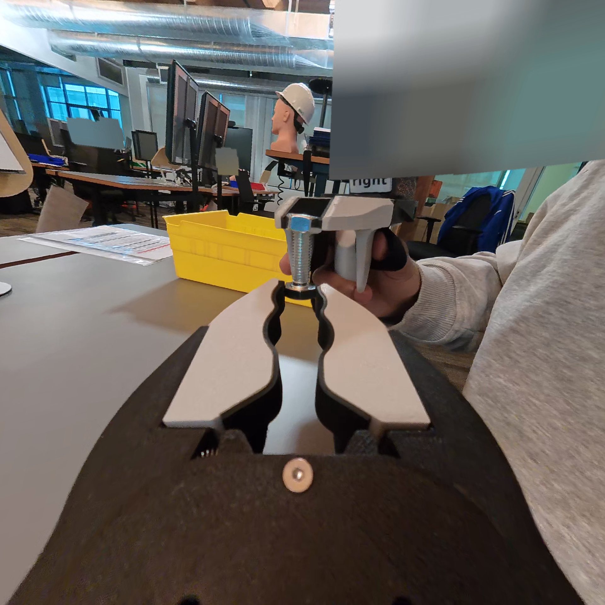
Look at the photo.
Operator: Depth of the hex nut at 298,288 from the viewer?
A. 68 millimetres
B. 133 millimetres
Robot: B
Operator: Which is at a greater distance from the camera, the steel hex bolt at 299,252 or point 291,321?
A. point 291,321
B. the steel hex bolt at 299,252
Robot: A
Operator: What's the spatial distance between the grey tabletop at 98,311 and the steel hex bolt at 299,252?
A. 323 millimetres
B. 167 millimetres
Robot: A
Operator: Compute the depth of the yellow bin at 226,249 in camera coordinates.
A. 396 millimetres
B. 700 millimetres
Robot: A
Operator: How far do you reckon the hex nut at 298,288 is from point 291,321?
A. 457 millimetres
B. 239 millimetres
Robot: B
Operator: Using depth, how far is the yellow bin at 226,249 from the grey sleeve at 458,294?
A. 79 millimetres
B. 160 millimetres
C. 324 millimetres
D. 656 millimetres
Robot: C
Operator: Next: point 228,10 or the grey sleeve at 458,294, which is closer to the camera?
A. the grey sleeve at 458,294
B. point 228,10
Robot: A
